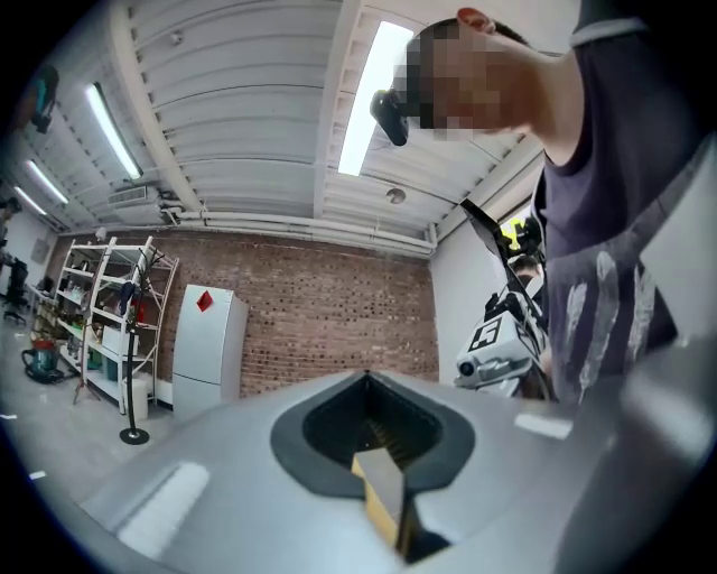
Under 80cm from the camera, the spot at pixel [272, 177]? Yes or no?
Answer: no
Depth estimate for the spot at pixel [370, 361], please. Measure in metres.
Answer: 2.072
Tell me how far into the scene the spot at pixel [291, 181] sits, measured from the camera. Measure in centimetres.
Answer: 177.4
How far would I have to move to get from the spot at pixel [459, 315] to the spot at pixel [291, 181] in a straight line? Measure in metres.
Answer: 2.769
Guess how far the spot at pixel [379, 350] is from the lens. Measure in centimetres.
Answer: 215.0
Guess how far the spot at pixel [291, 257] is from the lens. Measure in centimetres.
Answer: 222.4
